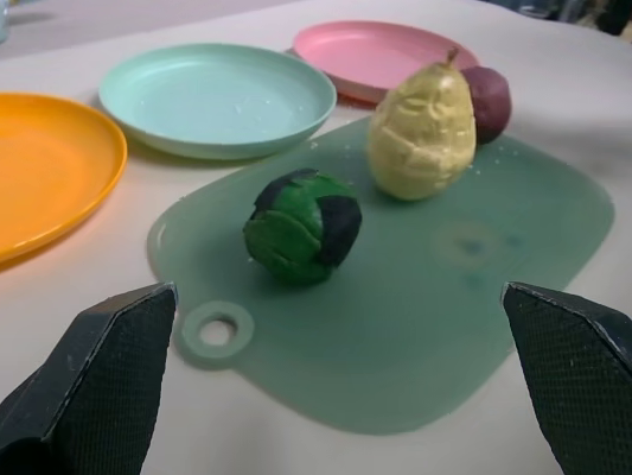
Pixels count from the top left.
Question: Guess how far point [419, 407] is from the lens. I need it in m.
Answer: 0.201m.

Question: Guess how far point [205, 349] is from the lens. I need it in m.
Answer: 0.211m.

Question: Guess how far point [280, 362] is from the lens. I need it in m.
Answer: 0.212m.

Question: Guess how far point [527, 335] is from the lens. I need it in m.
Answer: 0.093m.

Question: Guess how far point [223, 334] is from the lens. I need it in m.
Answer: 0.220m.

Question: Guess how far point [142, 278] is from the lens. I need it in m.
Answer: 0.244m.

